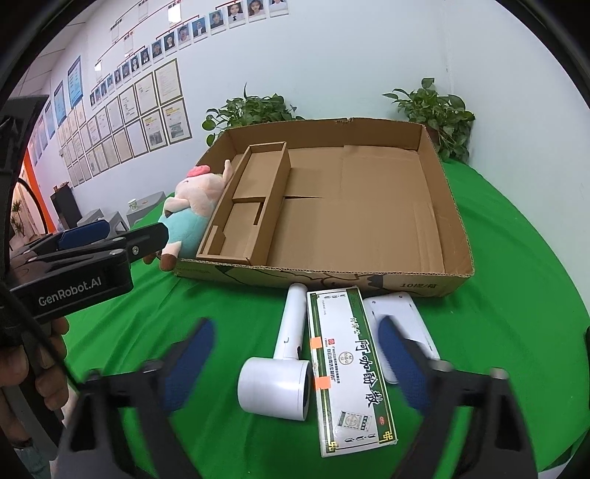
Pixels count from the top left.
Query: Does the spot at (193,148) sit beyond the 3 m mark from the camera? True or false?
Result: False
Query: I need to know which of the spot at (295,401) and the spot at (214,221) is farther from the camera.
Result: The spot at (214,221)
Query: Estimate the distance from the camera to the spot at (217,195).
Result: 0.346 m
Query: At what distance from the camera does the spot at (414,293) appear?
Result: 0.263 m
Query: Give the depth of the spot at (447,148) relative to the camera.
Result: 0.769 m
